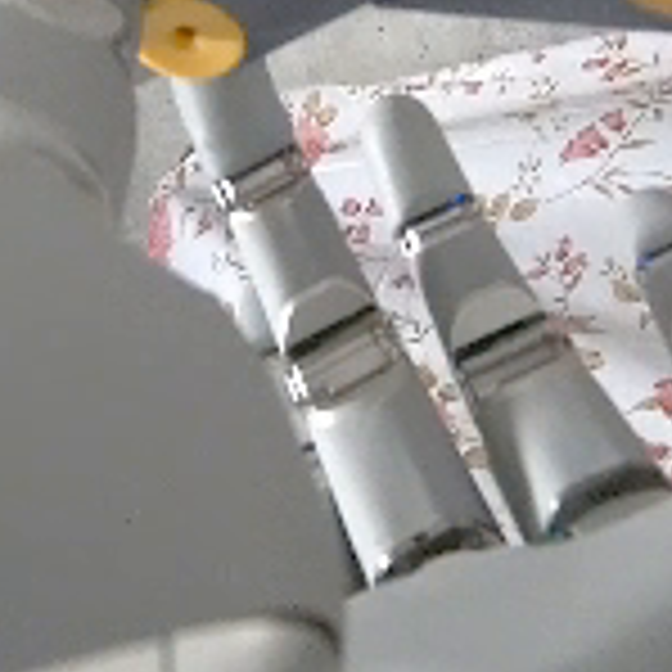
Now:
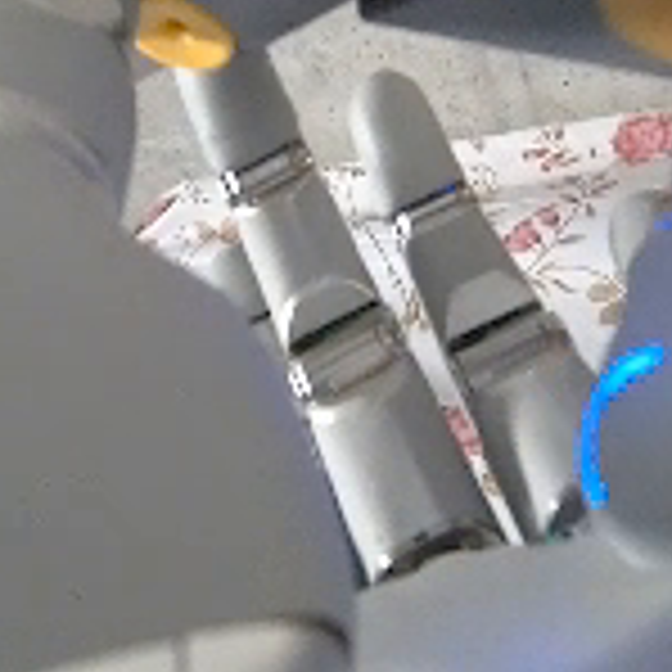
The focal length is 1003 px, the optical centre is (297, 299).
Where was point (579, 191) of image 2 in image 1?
[646, 96]
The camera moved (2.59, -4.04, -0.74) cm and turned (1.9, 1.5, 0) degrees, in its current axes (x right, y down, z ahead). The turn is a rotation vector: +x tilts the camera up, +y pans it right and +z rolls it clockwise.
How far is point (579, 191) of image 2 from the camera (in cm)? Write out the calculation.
Match in image 1: (646, 96)
Lens distortion: small, but non-square pixels can throw off triangulation
Estimated depth ≈ 84.4 cm
